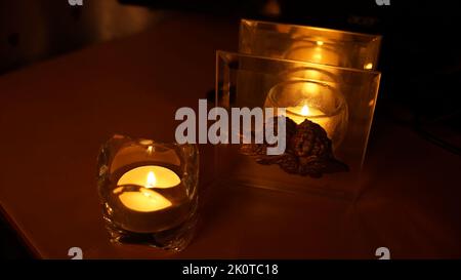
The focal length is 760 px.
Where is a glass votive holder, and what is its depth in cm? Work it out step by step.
Position in the image: (149, 192)
Edges: (122, 135), (175, 250)
Size in pixels = sqrt((175 - 122)^2 + (250 - 135)^2) = 127 px
True size: about 7.5 cm
Distance from the camera = focal length * true size / size in pixels = 760 * 7.5 / 127 = 44.9 cm
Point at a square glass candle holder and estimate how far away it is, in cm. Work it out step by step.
Position in the image: (308, 123)
Edges: (216, 86), (364, 152)
Size in pixels = sqrt((364 - 216)^2 + (152 - 86)^2) = 162 px
True size: about 10.4 cm
Distance from the camera = focal length * true size / size in pixels = 760 * 10.4 / 162 = 48.8 cm
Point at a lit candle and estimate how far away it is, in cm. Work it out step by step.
Position in the image: (145, 192)
Edges: (119, 197), (178, 177)
Size in pixels = sqrt((178 - 119)^2 + (197 - 177)^2) = 62 px
True size: about 3.8 cm
Distance from the camera = focal length * true size / size in pixels = 760 * 3.8 / 62 = 46.6 cm
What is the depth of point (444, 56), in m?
0.61
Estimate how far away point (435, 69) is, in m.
0.62
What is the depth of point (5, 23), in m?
0.63
